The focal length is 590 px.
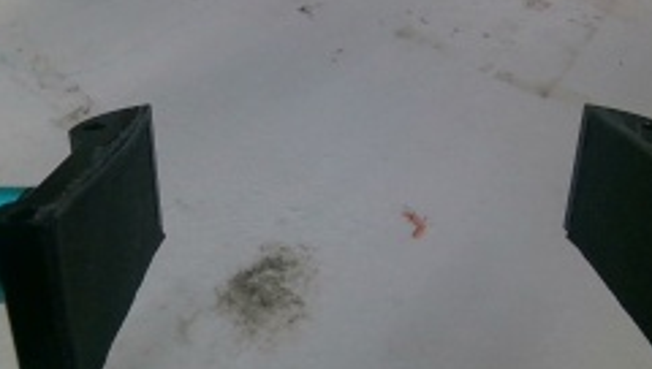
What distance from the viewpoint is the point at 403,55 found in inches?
10.34

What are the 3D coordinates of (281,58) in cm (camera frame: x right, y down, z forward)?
(-2.0, -5.7, 26.0)

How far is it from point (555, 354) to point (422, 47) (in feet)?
0.488

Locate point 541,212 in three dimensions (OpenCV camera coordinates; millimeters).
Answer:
(73, 9, 203)

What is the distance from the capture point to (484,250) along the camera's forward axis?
0.192m

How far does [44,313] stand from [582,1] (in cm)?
30.2

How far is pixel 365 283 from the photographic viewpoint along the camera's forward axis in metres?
0.183

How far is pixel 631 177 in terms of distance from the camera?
9.2 centimetres

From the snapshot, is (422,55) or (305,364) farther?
(422,55)

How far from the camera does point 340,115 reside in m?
0.235

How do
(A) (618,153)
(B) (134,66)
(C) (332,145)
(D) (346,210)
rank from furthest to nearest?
(B) (134,66), (C) (332,145), (D) (346,210), (A) (618,153)

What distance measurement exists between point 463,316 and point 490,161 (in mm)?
67

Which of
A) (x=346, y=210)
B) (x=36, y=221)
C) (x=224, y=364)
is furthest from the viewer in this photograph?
(x=346, y=210)

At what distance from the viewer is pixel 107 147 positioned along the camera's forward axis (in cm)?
8.7

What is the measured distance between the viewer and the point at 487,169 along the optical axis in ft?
0.710

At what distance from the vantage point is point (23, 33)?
26.9cm

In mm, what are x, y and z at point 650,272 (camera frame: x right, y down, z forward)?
(47, 13, 88)

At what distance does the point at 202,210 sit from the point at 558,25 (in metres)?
0.194

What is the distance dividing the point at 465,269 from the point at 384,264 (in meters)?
0.025

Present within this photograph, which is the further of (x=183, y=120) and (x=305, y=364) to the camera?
(x=183, y=120)

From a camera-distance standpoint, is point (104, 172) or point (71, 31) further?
point (71, 31)

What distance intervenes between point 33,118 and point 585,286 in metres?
0.208

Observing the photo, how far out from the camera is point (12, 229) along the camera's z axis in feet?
0.223
